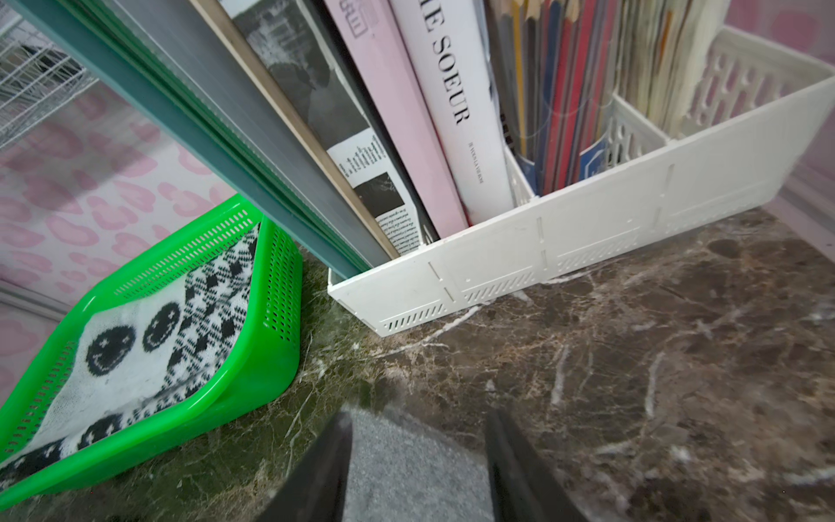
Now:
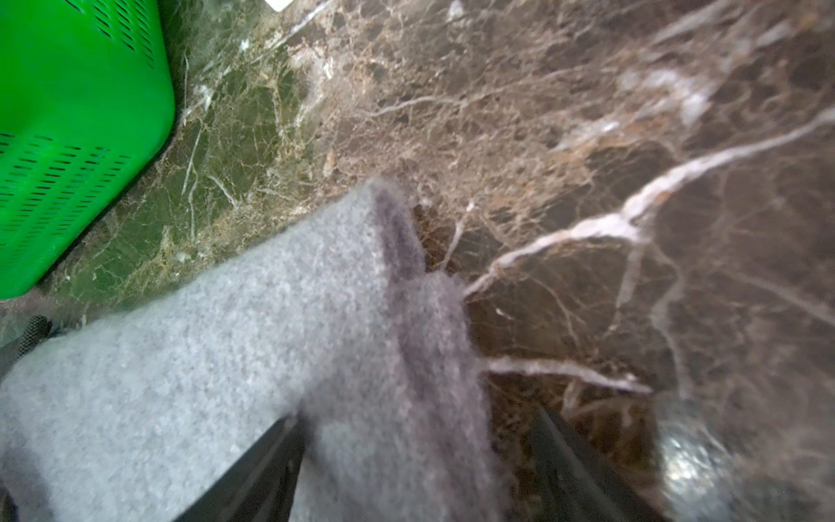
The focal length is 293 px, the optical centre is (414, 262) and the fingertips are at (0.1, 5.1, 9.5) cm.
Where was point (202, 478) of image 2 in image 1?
out of view
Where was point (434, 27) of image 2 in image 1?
[478, 390]
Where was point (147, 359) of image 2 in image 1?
out of view
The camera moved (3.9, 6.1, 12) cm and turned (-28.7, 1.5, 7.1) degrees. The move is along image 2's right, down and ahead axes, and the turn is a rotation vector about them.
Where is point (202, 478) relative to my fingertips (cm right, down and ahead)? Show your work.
Match in image 1: out of view, so can't triangulate
Depth by eye ~ 10.7 cm
Right of the camera ~ -7.8 cm
Down from the camera ~ 7.4 cm
Offset = (right, down, depth) - fingertips = (-7.8, 7.4, 10.7) - (0.1, 5.1, 9.5) = (-7.9, 2.3, 1.2) cm
Between the fingers? no
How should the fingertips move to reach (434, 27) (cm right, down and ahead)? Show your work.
Match in image 1: (478, 390)
Lens distortion: small, but non-square pixels can throw off triangulation
Depth by eye ~ 12.7 cm
Right of the camera ~ 0.9 cm
Down from the camera ~ -9.5 cm
Offset = (right, down, depth) - fingertips = (0.9, -9.5, 12.7) - (0.1, 5.1, 9.5) = (0.8, -14.6, 3.2) cm
Between the fingers? no
